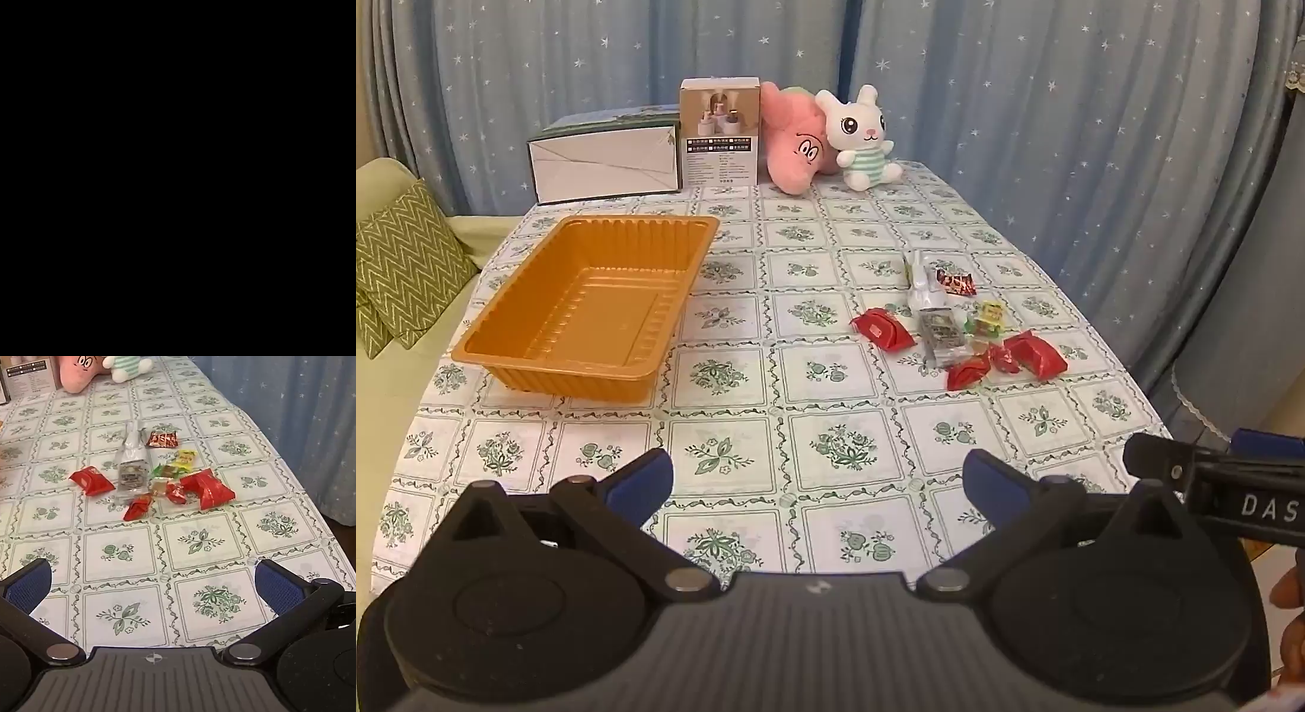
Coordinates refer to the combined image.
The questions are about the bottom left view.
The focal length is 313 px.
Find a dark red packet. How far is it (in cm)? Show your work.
Location: (161, 439)
Opposite edges: (148, 439), (178, 440)
Size in pixels = sqrt((178 - 148)^2 + (440 - 439)^2) = 30 px
Real size: about 5.0 cm
Depth = focal length * real size / size in pixels = 313 * 5.0 / 30 = 52.2 cm
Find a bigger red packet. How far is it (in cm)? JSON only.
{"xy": [208, 490], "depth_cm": 39.7}
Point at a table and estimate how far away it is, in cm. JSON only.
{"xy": [196, 545], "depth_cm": 36.6}
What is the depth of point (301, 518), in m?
0.38
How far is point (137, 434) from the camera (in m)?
0.53
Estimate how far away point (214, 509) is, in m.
0.41
